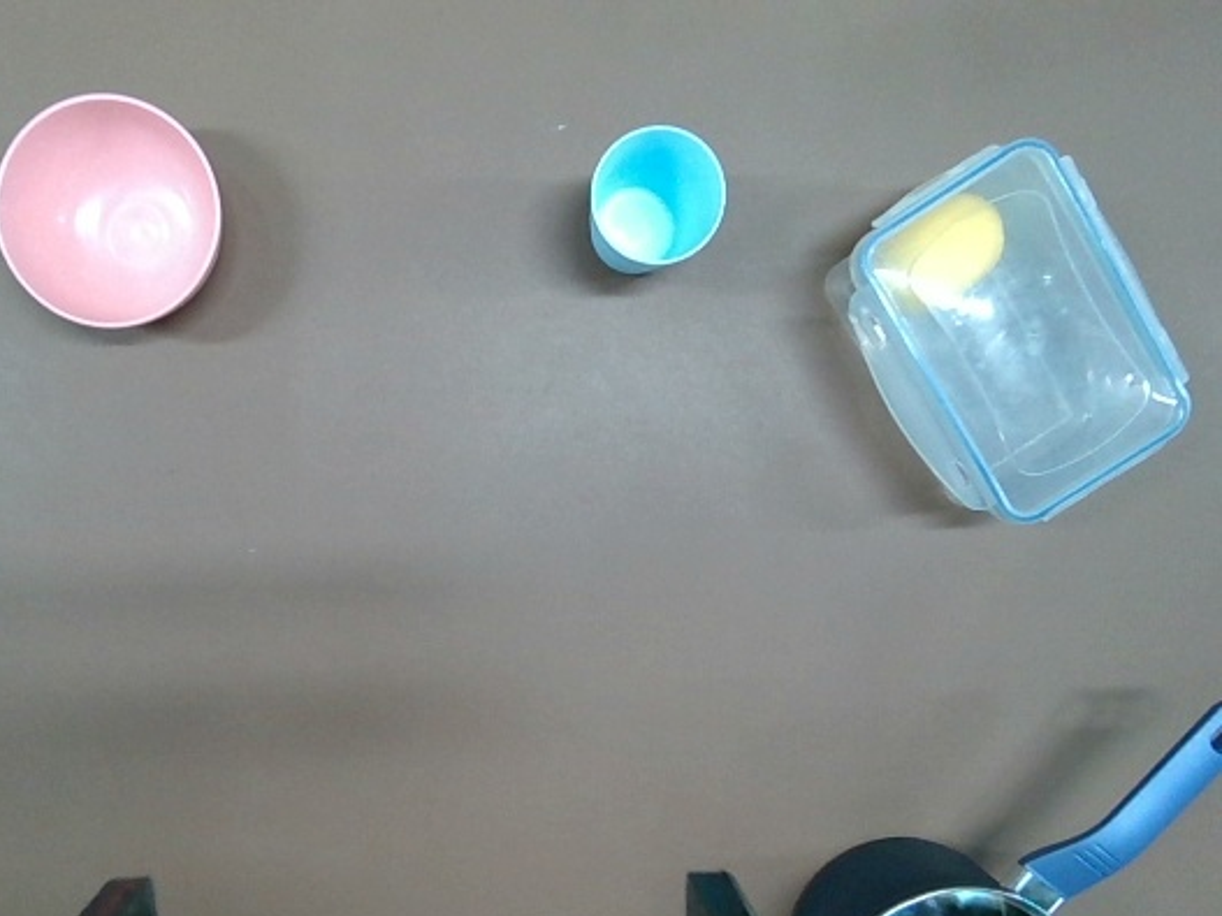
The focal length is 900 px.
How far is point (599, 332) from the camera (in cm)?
59.4
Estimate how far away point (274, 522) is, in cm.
60.5
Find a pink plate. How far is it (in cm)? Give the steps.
Position in the image: (105, 207)
Endpoints: (79, 99), (135, 324)
Apparent span = sqrt((135 - 79)**2 + (324 - 99)**2) = 232 px
Physical span ~ 13.3 cm
Distance from the camera = focal length * physical span / apparent span = 900 * 13.3 / 232 = 51.6 cm
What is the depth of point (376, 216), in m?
0.58
